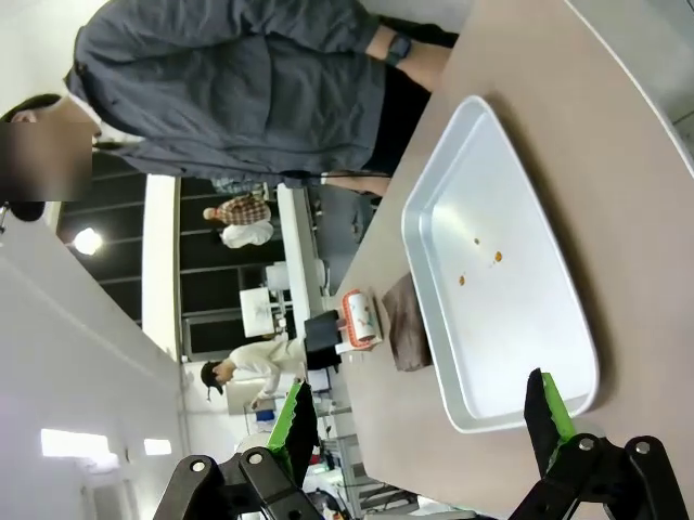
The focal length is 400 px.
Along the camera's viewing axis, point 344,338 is 88.8 cm out.
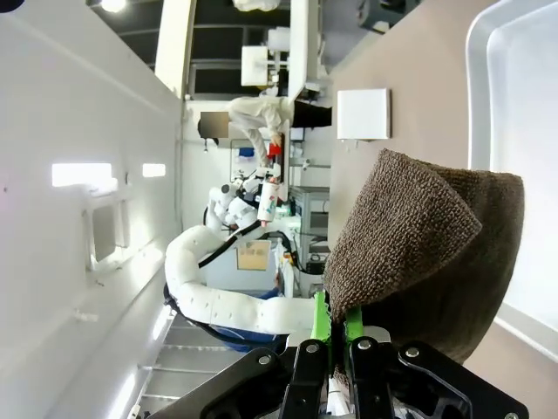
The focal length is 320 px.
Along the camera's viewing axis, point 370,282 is 11.1 cm out.
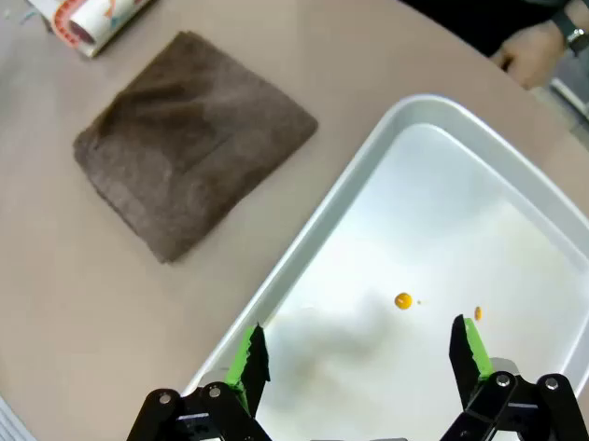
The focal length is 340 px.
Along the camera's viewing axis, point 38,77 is 28.6 cm out.
